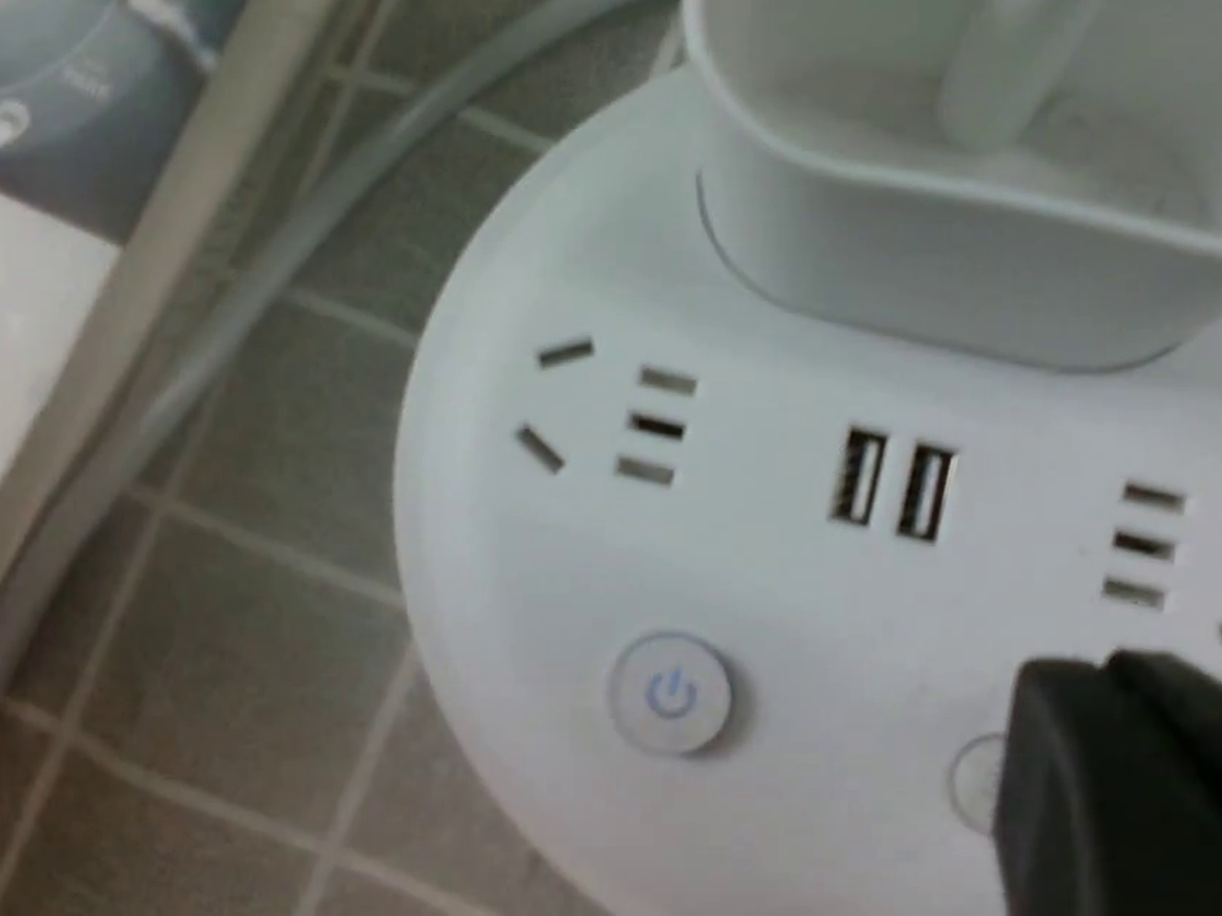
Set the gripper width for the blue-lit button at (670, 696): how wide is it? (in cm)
About 1.6 cm

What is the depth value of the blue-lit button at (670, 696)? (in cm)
About 16.9 cm

